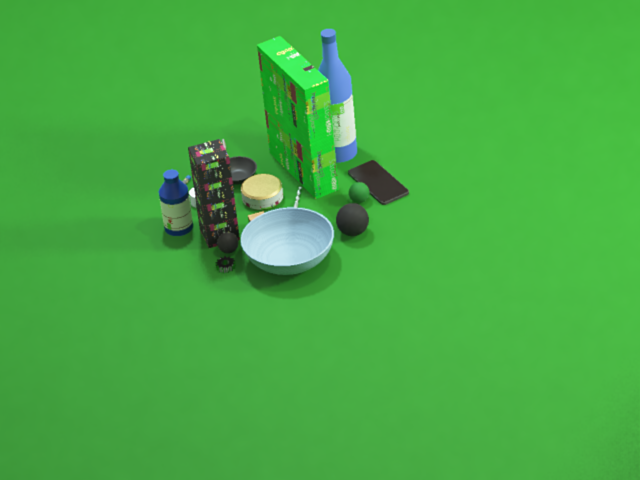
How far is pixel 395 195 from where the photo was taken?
454.4 centimetres

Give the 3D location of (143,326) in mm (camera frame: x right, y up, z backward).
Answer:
(-343, -168, -4295)

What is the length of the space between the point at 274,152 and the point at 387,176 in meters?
0.257

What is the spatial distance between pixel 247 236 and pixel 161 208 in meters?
0.198

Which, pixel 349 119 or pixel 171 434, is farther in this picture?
pixel 349 119

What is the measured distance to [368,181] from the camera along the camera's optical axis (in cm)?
458.8

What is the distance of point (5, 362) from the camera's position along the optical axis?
4.245 meters

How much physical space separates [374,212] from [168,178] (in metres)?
0.429

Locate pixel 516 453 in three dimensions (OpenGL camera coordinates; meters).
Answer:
(0.350, -0.381, -3.939)

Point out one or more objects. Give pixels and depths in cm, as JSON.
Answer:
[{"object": "bowl", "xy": [242, 168], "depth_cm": 466.2}]

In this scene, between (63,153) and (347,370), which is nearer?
(347,370)

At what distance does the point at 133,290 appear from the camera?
4384mm

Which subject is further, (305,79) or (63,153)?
(63,153)

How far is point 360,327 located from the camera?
4241 mm

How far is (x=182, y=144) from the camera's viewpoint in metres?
4.759

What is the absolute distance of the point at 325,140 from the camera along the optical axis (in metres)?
4.496

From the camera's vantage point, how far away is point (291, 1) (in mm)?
5172

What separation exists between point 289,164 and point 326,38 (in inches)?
11.60
